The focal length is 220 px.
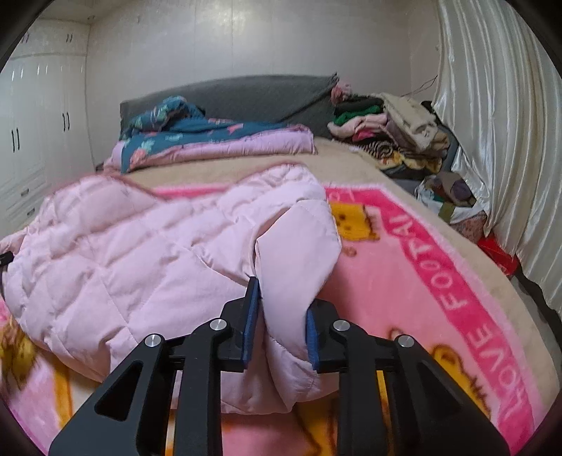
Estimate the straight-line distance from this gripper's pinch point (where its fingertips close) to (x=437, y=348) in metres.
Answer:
0.200

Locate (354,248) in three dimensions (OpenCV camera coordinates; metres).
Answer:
(0.124, 0.031, 0.340)

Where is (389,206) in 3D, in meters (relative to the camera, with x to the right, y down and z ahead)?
(0.261, -0.058, 0.467)

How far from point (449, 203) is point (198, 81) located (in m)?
2.303

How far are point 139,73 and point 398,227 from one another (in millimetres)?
2610

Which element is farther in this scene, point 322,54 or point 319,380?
point 322,54

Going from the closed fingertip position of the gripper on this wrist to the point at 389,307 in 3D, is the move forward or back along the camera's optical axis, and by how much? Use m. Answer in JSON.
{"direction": "forward", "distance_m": 0.098}

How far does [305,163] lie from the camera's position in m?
0.904

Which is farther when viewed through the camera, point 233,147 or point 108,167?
point 108,167

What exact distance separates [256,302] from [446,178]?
153.7 centimetres

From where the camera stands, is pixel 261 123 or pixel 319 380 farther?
pixel 261 123

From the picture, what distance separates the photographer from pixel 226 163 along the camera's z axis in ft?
3.178

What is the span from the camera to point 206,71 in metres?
1.569

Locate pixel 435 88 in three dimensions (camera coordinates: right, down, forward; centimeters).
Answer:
(130.8, -119.4, 114.6)

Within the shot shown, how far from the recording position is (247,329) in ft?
0.252

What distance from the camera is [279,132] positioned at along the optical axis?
112.1 centimetres

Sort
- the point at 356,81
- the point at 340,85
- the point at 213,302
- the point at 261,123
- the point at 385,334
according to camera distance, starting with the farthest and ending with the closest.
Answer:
the point at 356,81 > the point at 340,85 > the point at 261,123 > the point at 385,334 > the point at 213,302

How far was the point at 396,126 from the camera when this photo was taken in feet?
3.963

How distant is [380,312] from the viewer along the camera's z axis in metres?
0.223

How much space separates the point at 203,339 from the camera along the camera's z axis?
0.218 feet

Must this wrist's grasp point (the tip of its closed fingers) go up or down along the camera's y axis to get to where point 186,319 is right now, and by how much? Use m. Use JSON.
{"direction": "down", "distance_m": 0.022}

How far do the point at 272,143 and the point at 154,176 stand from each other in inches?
24.64

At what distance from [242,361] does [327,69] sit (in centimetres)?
226.4

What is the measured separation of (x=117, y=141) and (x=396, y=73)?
3159 mm

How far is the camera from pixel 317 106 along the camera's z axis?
5.310 ft

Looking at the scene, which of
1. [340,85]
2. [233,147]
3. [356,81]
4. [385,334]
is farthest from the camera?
[356,81]

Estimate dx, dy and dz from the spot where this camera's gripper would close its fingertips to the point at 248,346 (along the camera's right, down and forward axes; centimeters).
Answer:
(-1.3, 0.6, -6.0)
